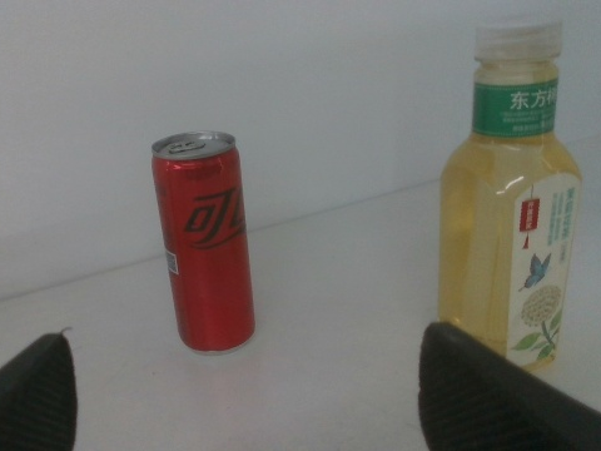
The approach-axis offset between the TCP and the red can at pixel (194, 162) is 9 inches.
The remaining forward travel before the fingers are even with the bottle is 8 inches.
The left/right gap between the gripper fingers and the red can measures 1 inch left.
